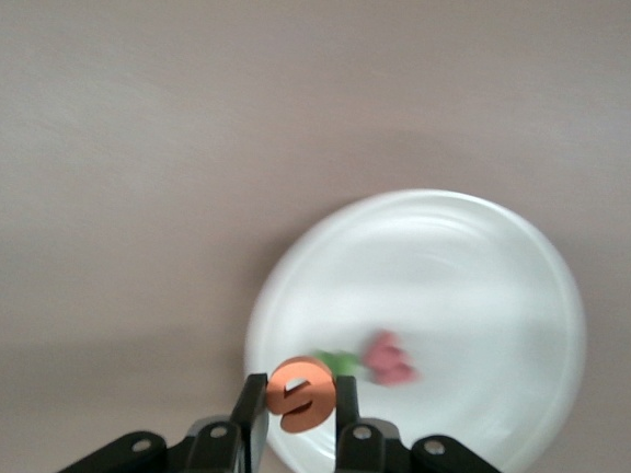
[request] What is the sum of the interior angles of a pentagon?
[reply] The interior angles of a pentagon add up to 540 degrees.
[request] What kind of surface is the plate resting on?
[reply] It rests on a plain, smooth surface that looks beige-grey.
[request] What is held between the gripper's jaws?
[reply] An orange S-shaped piece
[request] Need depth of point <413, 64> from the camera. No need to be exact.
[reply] ~10 inches.
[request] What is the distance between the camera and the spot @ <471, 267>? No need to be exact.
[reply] ~10 inches.
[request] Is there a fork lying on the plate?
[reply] No, there is no fork on the plate.
